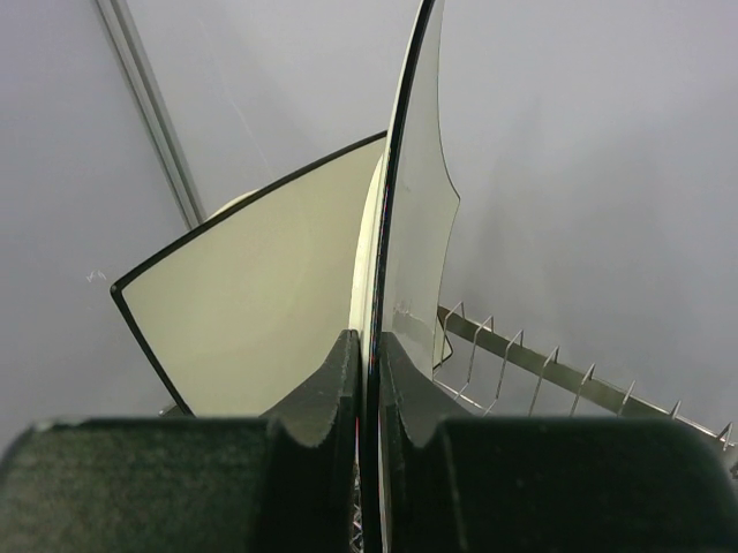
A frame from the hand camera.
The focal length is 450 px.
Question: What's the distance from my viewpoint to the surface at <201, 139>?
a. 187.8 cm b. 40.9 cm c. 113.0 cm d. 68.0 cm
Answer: d. 68.0 cm

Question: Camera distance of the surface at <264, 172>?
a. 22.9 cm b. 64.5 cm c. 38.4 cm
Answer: b. 64.5 cm

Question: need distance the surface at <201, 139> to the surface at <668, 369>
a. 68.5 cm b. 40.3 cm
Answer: a. 68.5 cm

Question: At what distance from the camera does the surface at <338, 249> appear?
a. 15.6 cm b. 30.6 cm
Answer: b. 30.6 cm

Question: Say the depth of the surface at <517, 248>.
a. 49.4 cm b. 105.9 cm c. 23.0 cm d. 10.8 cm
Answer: a. 49.4 cm

